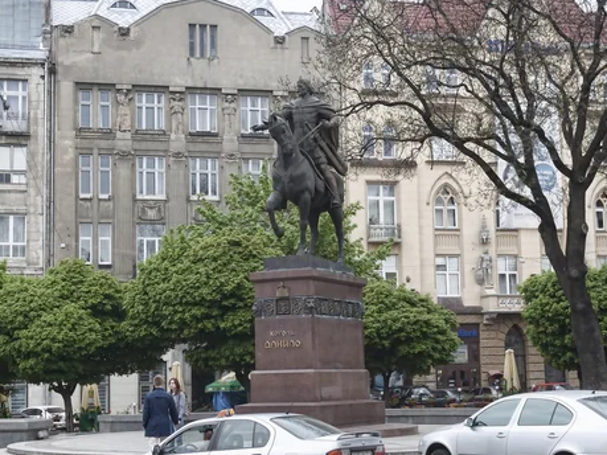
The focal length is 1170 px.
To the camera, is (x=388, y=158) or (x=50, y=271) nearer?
(x=50, y=271)

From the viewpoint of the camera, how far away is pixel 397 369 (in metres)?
42.7

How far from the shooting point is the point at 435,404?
40.5m

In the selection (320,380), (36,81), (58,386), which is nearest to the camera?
(320,380)

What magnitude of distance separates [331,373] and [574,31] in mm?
10740

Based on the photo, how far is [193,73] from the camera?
5279 cm

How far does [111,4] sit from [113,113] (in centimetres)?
674

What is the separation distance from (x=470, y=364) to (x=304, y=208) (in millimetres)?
33016

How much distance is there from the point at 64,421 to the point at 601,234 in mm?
26868

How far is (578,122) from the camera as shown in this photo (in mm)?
25593

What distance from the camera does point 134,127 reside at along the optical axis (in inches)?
2048

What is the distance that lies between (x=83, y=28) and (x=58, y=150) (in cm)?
558

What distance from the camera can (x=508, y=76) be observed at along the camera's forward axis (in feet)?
84.7

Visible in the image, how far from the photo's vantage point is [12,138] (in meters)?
50.6

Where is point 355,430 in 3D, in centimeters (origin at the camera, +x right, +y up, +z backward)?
(89, -349, -2018)

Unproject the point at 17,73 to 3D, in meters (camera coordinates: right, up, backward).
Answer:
(-12.41, 6.69, -51.05)

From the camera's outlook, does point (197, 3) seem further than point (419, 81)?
Yes

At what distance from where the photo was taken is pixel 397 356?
137 feet

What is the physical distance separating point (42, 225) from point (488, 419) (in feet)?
122

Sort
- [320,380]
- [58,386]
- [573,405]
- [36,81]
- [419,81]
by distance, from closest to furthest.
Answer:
[573,405] → [320,380] → [419,81] → [58,386] → [36,81]

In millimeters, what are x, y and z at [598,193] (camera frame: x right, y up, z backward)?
(13992, 1600, -55713)

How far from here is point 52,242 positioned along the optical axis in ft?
166

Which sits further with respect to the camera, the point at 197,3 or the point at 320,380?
the point at 197,3
